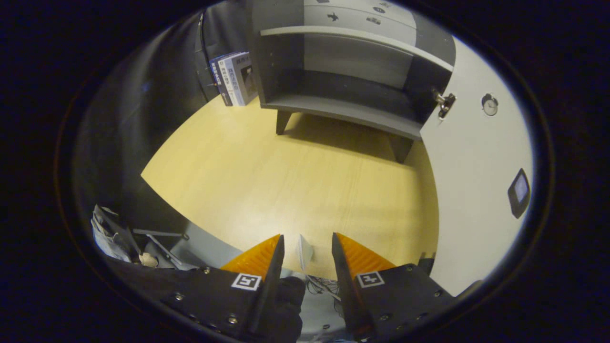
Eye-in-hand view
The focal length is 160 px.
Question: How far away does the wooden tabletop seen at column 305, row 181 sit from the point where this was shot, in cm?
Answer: 32.9 cm

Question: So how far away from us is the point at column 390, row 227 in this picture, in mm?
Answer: 267 mm

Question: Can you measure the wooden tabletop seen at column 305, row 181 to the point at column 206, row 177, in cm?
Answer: 26.1 cm

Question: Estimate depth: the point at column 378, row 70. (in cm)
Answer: 36.4 cm

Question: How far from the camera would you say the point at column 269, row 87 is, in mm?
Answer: 264 mm

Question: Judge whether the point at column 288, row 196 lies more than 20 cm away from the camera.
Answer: yep

